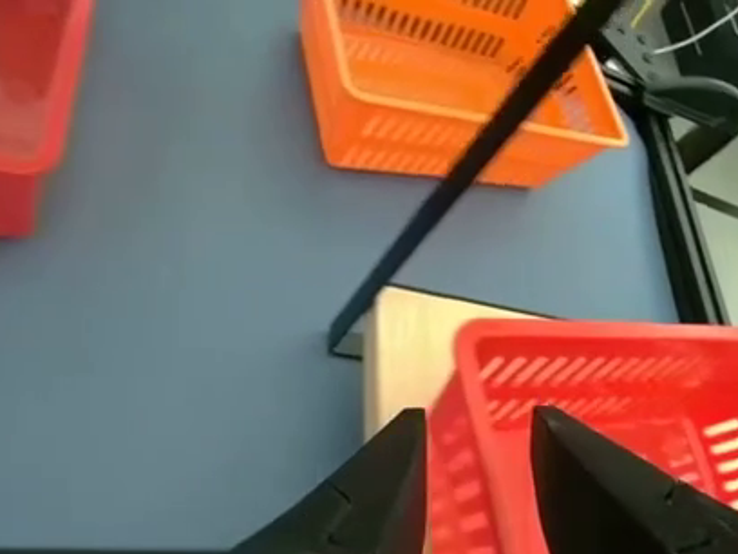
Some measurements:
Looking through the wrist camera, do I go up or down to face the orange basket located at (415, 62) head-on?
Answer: Up.
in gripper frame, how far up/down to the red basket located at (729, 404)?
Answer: Down by 51 mm.
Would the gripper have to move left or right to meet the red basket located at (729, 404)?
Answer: Right.
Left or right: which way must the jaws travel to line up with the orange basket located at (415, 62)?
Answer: Left.
